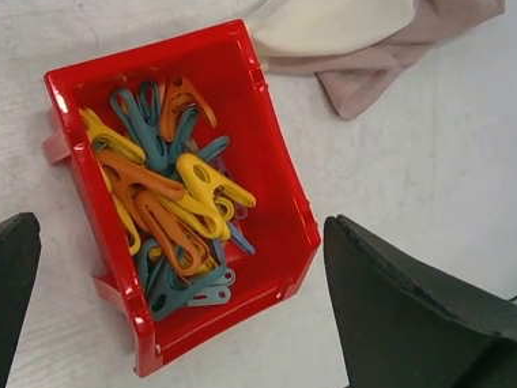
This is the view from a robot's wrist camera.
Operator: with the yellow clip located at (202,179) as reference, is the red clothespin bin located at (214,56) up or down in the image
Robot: Up
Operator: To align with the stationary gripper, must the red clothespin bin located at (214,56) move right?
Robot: Nope
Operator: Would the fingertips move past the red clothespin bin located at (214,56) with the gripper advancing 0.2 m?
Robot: Yep
